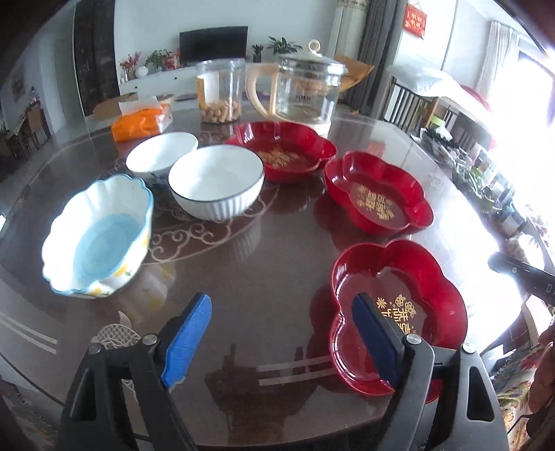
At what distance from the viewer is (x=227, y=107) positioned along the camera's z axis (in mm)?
416

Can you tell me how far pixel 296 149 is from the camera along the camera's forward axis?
37.4 centimetres

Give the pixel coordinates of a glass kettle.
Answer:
(301, 90)

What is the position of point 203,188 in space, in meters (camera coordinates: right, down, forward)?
(-0.098, -0.064, 0.255)

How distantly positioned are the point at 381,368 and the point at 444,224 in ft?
1.203

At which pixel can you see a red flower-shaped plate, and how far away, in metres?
[398,305], 0.205 metres

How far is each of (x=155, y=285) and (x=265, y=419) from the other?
17.2 cm

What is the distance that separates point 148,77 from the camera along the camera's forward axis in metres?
1.751

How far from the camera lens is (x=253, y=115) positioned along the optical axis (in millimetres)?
484

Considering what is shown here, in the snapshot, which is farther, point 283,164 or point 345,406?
point 283,164

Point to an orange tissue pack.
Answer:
(142, 119)

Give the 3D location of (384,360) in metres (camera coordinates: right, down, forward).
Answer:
(0.041, 0.048, 0.067)

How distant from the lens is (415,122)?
159.7 cm

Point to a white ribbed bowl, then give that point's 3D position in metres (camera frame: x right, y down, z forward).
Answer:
(217, 180), at (-0.082, -0.075, 0.262)

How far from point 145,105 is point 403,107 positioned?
90.08 inches

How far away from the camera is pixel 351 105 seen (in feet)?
7.190

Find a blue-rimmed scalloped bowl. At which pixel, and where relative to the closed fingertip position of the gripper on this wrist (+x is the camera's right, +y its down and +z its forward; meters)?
[101, 236], offset (-0.240, -0.038, 0.080)

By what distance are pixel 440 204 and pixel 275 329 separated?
0.404 m

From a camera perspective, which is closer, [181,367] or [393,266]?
[181,367]

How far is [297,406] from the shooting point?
0.473ft

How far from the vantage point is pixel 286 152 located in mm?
364

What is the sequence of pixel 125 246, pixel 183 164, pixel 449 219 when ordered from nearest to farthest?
pixel 125 246, pixel 183 164, pixel 449 219

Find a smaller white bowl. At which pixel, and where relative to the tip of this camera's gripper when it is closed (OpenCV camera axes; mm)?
(161, 150), offset (-193, -177, 154)
